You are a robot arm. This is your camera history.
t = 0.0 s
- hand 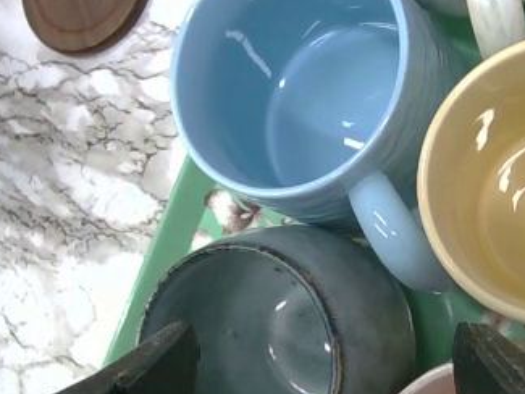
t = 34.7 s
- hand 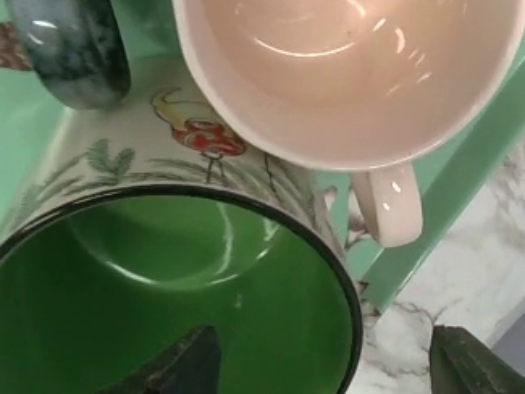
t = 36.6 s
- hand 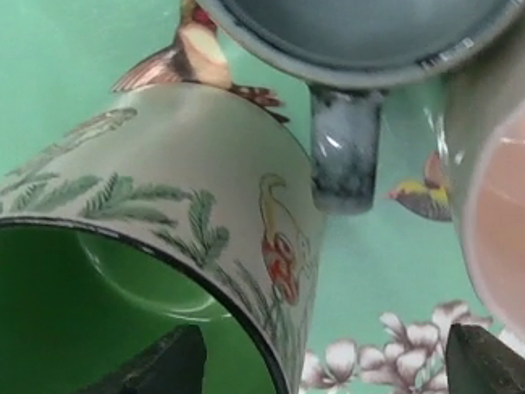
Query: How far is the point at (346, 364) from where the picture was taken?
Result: 28.0 centimetres
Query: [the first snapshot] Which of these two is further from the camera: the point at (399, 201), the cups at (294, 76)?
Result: The cups at (294, 76)
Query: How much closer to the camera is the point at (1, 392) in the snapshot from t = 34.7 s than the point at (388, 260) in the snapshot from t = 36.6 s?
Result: 8.2 centimetres
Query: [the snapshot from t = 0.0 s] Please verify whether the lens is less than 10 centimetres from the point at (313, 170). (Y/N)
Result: N
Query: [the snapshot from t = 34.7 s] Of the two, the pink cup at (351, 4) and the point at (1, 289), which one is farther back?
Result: The pink cup at (351, 4)
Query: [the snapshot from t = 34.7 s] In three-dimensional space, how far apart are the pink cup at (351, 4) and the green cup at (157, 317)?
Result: 13.4 centimetres
